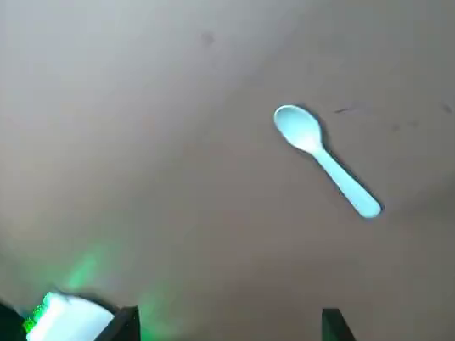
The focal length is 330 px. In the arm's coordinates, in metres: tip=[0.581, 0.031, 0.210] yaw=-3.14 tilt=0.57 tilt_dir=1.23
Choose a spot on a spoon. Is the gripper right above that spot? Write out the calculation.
Spoon: pixel (296, 124)
Spot straight below the gripper: (286, 130)
Error right in the picture ≈ 0.009 m
Error up in the picture ≈ 0.007 m
Picture right, in the arm's axes = (cos(yaw), sin(yaw)) = (cos(-3.14), sin(-3.14)) = (-1.000, -0.002)
Picture up, in the arm's axes = (-sin(yaw), cos(yaw)) = (0.002, -1.000)
Move = error right × picture right + error up × picture up = 0.009 × (-1.000, -0.002) + 0.007 × (0.002, -1.000) = (-0.009, -0.007) m
Target = tip + move = (0.581, 0.031) + (-0.009, -0.007) = (0.572, 0.024) m
Length of the move = √((-0.009)² + (-0.007)²) = 0.011 m
Lined up (within 0.02 m)? 0.011 < 0.02, so yes
